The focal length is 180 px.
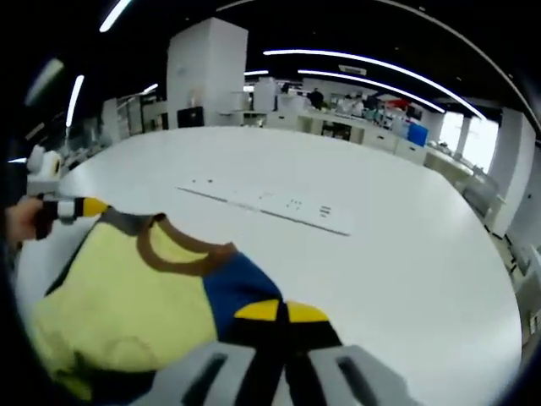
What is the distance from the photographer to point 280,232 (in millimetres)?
210

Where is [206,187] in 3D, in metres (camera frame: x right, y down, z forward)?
(-0.125, -0.054, 0.289)

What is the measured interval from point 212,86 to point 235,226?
9.136 feet

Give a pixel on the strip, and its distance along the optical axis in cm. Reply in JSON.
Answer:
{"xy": [270, 203], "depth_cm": 25.7}

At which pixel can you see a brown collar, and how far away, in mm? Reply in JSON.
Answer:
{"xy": [182, 245], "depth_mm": 174}

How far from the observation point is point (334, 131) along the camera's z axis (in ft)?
13.754

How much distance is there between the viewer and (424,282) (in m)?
0.146

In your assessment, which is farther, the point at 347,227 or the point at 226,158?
the point at 226,158

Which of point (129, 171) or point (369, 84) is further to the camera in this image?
point (369, 84)

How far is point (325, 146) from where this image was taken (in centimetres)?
55.8

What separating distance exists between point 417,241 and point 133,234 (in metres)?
0.393

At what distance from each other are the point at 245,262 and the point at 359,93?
6.995 metres

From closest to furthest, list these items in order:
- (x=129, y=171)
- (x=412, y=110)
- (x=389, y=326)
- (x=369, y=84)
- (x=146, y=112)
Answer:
1. (x=389, y=326)
2. (x=129, y=171)
3. (x=412, y=110)
4. (x=146, y=112)
5. (x=369, y=84)

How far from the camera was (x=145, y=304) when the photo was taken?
0.366 ft

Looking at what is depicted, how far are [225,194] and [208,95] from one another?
260.1 cm

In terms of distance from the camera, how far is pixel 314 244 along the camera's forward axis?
0.197 meters

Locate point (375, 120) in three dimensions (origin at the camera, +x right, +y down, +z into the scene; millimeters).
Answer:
(2992, -3019, 4293)

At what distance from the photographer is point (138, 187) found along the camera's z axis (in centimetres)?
29.5

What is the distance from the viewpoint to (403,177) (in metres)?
0.409
